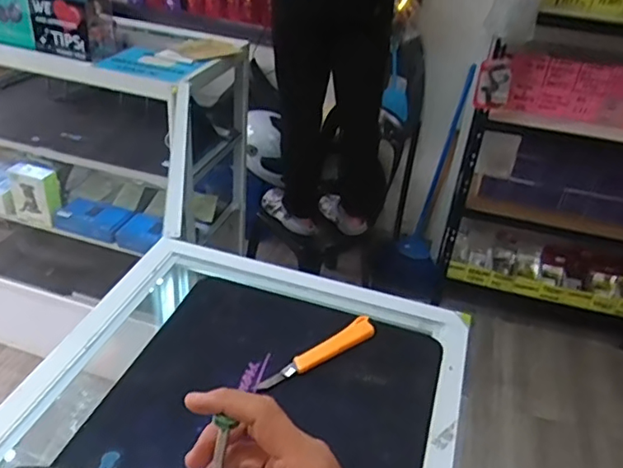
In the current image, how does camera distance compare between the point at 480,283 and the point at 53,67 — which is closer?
the point at 53,67

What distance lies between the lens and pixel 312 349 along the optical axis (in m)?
0.588

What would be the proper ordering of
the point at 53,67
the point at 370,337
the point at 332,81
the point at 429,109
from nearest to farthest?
the point at 370,337 → the point at 53,67 → the point at 332,81 → the point at 429,109

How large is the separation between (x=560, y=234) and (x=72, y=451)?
6.328ft

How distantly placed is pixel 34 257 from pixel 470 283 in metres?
1.534

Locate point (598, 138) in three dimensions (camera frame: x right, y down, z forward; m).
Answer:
(1.015, -0.336, 2.012)

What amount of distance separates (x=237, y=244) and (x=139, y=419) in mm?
1409

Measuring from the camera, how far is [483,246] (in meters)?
2.289

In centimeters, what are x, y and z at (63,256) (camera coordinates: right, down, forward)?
(-78.4, 7.2, 179.6)

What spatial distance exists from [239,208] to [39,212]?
596 millimetres

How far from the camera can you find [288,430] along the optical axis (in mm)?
342

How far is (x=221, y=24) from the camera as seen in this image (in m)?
2.636

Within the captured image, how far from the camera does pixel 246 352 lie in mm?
600

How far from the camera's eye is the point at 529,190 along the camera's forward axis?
2.114 meters

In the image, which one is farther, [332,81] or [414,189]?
[414,189]

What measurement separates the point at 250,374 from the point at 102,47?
1132 mm

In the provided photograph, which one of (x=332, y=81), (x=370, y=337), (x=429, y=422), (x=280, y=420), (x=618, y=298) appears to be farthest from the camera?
(x=618, y=298)

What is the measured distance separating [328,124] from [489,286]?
861 millimetres

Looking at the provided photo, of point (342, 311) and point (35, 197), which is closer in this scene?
point (342, 311)

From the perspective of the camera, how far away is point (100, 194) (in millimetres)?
1818

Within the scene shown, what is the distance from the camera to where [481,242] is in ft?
7.448

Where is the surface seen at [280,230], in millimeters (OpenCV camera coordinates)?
(-111, -13, 2038)

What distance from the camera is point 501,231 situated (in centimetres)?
217.5
